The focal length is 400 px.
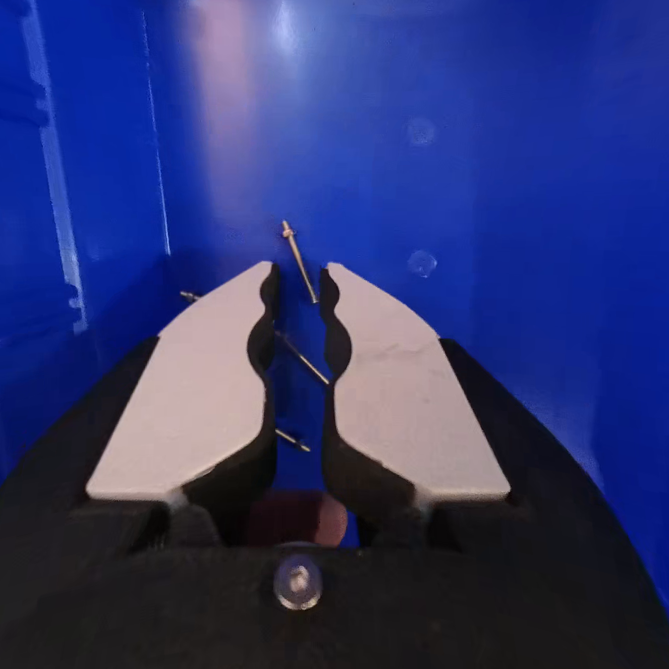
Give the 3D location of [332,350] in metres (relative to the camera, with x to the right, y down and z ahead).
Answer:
(-0.001, 0.003, 0.104)

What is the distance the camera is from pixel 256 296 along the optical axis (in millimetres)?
105

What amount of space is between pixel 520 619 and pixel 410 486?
0.02 meters

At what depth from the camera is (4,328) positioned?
78mm

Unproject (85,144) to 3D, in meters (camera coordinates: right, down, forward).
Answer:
(-0.066, -0.050, 0.097)

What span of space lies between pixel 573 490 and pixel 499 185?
10.3 centimetres

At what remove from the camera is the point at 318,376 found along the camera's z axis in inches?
6.16

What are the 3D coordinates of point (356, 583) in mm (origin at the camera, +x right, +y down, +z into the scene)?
(2, 30, 52)

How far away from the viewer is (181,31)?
12.1 centimetres

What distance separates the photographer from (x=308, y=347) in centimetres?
15.4

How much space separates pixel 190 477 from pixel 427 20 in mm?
144

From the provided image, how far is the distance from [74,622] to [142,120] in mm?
132

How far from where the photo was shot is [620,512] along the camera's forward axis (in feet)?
0.57

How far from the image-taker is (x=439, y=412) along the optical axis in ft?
0.26

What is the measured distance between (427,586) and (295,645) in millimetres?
17

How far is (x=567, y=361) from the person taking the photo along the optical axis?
15.6 cm

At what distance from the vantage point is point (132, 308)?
0.12 m
